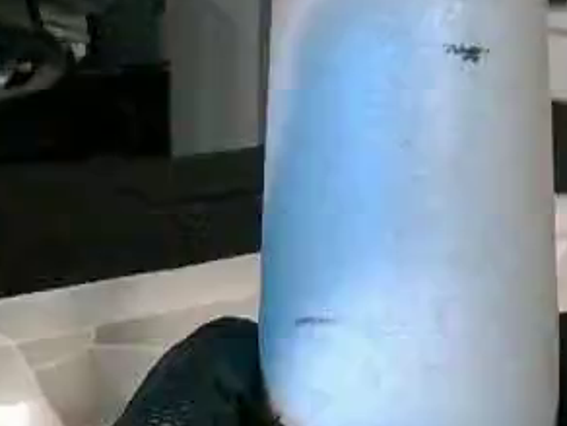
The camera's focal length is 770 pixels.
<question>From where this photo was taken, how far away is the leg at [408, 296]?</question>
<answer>approximately 0.083 m</answer>
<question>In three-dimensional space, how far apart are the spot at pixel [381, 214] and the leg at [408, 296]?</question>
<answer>approximately 0.010 m</answer>
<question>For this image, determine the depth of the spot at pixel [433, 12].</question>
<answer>approximately 0.092 m</answer>
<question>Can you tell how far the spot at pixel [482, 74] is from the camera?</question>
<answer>approximately 0.091 m</answer>
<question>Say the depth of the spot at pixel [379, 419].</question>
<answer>approximately 0.079 m</answer>
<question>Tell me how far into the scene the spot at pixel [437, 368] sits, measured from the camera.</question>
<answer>approximately 0.080 m</answer>
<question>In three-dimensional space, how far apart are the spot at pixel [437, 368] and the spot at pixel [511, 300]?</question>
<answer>approximately 0.012 m</answer>
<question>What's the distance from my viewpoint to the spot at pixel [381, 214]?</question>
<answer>approximately 0.086 m</answer>
